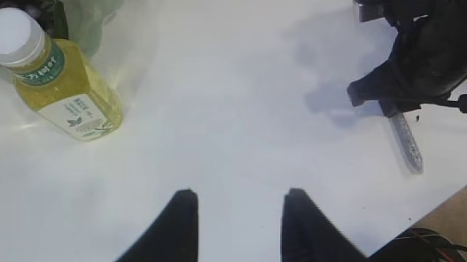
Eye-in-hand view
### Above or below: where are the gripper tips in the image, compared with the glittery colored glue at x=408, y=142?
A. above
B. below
B

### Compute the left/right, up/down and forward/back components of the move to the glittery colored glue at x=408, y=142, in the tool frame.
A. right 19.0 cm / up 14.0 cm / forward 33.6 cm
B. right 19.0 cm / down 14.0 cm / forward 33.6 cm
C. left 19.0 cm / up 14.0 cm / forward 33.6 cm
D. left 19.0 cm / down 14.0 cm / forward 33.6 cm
B

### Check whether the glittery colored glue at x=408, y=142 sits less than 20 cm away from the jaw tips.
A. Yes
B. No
B

